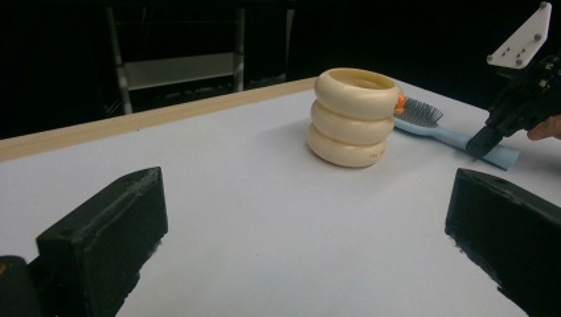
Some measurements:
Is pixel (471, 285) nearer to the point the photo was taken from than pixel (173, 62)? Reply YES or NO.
YES
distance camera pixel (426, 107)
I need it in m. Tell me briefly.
It's about 0.459 metres away.
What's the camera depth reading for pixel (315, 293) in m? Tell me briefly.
The depth is 0.210 metres.
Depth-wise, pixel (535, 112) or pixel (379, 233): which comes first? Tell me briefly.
Pixel (379, 233), by the look of it.
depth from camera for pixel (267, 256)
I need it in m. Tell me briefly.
0.233 metres or so.
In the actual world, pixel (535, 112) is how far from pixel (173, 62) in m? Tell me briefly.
I get 1.647 metres.
